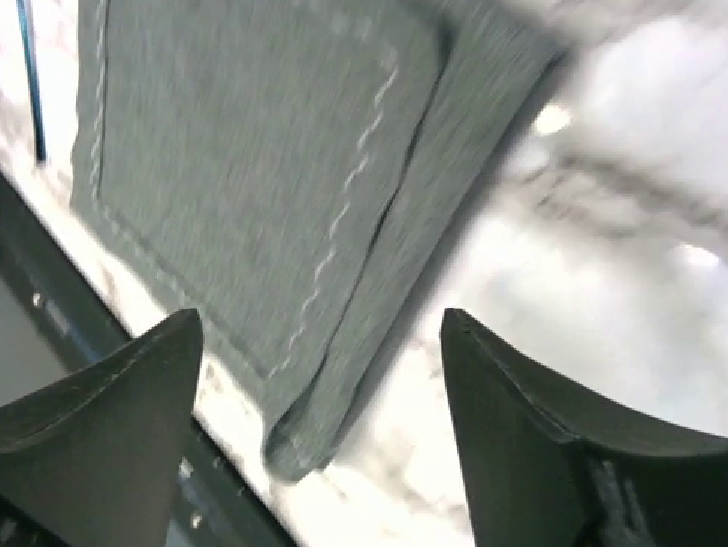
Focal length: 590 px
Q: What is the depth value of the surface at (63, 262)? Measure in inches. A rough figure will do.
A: 18
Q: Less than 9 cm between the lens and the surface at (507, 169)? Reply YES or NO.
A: NO
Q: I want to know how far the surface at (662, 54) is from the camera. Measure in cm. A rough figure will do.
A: 16
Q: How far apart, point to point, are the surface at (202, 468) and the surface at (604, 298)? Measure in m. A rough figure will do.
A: 0.34
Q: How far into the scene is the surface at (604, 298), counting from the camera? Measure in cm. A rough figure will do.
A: 19
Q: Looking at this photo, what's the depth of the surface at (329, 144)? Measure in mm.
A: 242
